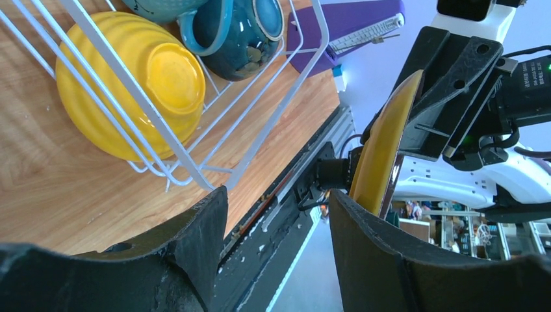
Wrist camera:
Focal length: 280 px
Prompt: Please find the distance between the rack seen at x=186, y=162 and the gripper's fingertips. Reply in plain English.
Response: The distance from the fingertips to the rack seen at x=186, y=162 is 6.4 centimetres.

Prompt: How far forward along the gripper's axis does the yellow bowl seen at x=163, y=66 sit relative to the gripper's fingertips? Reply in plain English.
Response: For the fingertips to be even with the yellow bowl, the arm must advance 10.4 centimetres.

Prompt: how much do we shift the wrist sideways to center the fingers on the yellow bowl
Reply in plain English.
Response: Measured left/right from the fingertips, the yellow bowl sits 8.7 centimetres to the left.

